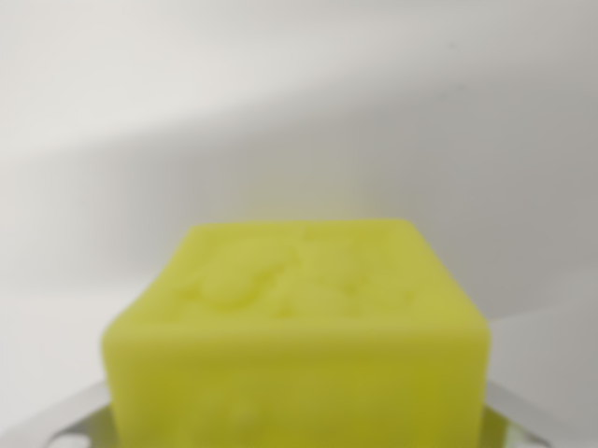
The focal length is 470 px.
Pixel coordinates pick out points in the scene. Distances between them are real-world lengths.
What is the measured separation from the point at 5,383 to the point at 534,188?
17.6cm

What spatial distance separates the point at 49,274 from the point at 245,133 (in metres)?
0.074

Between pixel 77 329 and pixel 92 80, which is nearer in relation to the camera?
pixel 92 80

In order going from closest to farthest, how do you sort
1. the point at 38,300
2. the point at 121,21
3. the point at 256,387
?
the point at 256,387 < the point at 121,21 < the point at 38,300

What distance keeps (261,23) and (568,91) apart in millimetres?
84

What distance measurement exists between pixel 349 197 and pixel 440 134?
3.0cm

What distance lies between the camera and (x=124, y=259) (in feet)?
0.468

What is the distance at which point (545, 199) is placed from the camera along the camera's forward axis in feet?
0.451

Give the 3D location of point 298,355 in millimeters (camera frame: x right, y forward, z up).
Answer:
(-1, 80, -22)

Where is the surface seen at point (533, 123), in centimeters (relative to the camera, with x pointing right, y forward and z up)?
(6.3, 13.1, 2.8)

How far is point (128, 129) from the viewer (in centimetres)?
13.1

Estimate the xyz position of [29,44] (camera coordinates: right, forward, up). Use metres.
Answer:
(-0.072, 0.124, 0.047)

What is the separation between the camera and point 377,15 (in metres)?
0.123

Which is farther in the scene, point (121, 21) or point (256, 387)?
point (121, 21)

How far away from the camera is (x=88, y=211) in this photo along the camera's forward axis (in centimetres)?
13.8

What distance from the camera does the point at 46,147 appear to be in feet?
0.435

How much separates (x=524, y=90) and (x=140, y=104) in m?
0.104

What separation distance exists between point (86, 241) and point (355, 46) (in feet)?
0.312

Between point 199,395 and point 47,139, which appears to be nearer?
point 199,395

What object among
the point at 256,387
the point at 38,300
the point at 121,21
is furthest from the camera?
the point at 38,300

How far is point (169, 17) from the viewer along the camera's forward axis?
122mm

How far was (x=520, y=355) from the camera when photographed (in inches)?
6.01

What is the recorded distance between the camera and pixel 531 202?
138 millimetres
